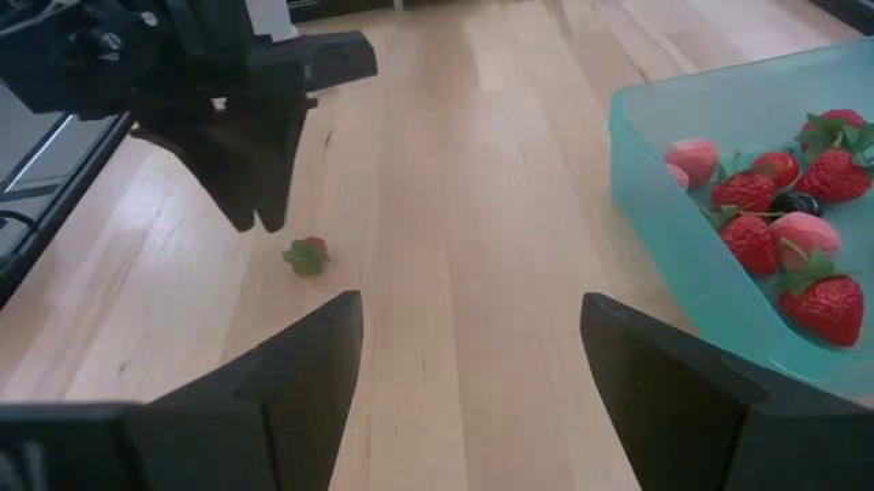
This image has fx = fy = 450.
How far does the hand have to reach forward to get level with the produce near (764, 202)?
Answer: 154mm
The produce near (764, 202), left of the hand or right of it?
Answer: right
